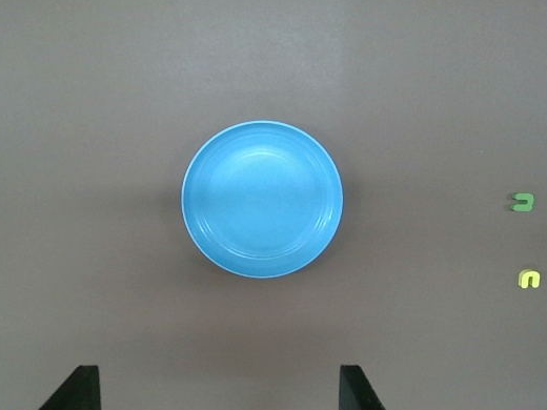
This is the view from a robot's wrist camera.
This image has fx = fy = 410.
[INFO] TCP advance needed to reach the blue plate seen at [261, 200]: 35.9 cm
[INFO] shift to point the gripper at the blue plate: right 2.9 cm / up 5.6 cm
